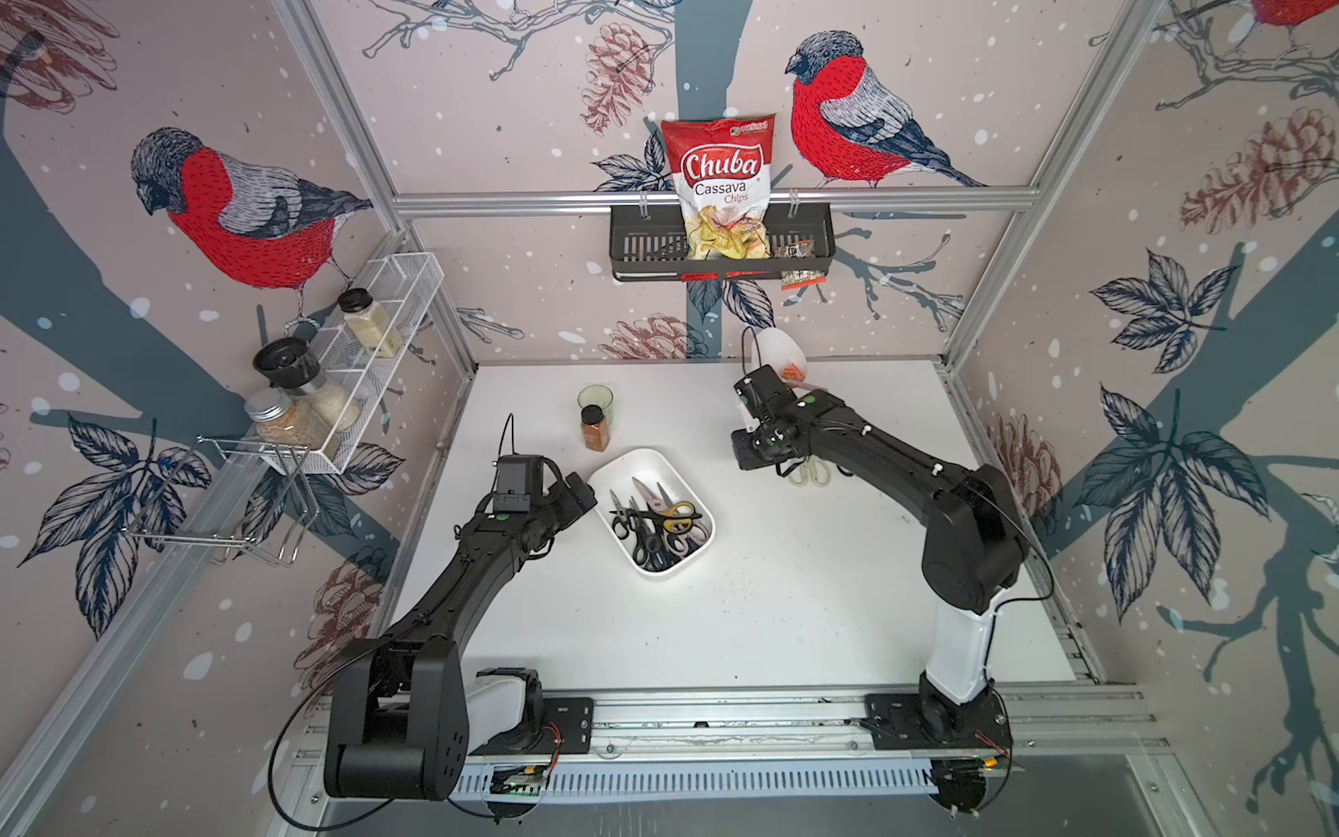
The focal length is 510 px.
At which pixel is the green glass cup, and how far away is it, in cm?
(593, 395), 109.7 cm
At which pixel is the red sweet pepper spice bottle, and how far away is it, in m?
(595, 427), 1.017 m
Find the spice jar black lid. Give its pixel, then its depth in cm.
(367, 319), 74.4 cm
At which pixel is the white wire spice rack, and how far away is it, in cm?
(358, 358), 80.6 cm
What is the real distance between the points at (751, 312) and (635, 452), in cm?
45.5
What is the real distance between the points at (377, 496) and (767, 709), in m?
0.772
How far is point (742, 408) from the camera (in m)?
1.150
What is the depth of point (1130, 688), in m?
0.783
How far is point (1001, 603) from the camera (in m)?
0.541
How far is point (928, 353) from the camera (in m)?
1.279
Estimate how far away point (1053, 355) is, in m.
0.937
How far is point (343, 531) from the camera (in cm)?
84.2
